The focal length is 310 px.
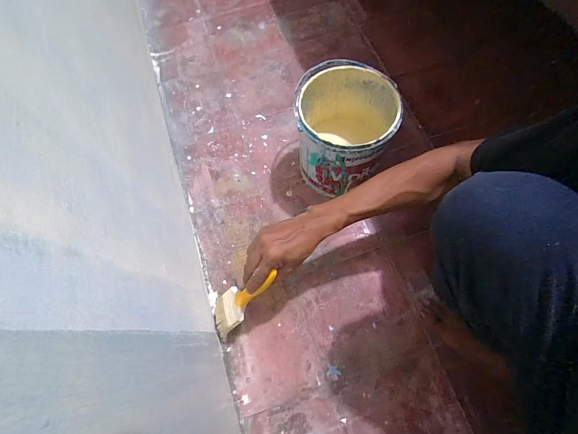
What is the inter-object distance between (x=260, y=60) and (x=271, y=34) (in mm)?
99

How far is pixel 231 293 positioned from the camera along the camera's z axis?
531 millimetres

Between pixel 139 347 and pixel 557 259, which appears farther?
pixel 139 347

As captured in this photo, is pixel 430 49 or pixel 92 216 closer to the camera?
pixel 92 216

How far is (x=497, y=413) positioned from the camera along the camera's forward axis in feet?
1.652

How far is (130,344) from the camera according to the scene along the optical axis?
304mm

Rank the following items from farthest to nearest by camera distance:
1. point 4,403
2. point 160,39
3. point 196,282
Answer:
1. point 160,39
2. point 196,282
3. point 4,403

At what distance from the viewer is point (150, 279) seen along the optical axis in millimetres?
393

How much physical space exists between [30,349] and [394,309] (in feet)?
1.776

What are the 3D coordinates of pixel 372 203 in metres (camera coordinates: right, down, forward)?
(0.121, -0.020, 0.455)

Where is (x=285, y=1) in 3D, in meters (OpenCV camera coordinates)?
(-0.010, -0.652, 0.944)

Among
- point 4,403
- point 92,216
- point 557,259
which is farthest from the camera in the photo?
point 92,216

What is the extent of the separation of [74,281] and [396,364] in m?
0.518

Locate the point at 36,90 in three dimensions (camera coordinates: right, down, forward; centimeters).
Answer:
(-24.0, -12.0, 29.7)

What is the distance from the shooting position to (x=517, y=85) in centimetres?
71.2

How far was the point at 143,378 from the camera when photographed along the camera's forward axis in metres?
0.306

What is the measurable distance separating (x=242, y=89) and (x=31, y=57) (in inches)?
21.57

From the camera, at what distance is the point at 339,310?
0.597 meters

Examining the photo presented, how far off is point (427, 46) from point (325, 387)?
2.700 ft

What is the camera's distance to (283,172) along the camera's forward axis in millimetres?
713

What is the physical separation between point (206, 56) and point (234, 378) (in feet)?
2.652

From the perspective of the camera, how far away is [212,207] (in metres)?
0.692

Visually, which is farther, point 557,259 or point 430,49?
point 430,49
